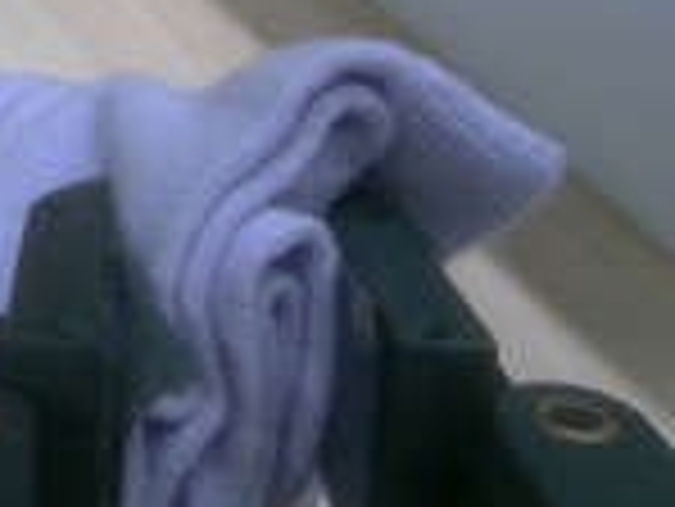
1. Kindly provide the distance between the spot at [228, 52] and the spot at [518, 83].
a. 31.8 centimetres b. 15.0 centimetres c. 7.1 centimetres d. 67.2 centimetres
c
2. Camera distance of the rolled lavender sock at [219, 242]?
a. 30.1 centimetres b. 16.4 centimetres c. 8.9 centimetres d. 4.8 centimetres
c
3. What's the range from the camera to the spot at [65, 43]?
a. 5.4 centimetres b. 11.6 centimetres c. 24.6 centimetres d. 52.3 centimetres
c
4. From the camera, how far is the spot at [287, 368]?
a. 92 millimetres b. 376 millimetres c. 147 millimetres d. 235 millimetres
a
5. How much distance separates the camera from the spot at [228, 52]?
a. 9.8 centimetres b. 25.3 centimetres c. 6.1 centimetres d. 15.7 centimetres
b
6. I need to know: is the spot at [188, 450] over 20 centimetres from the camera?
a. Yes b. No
b
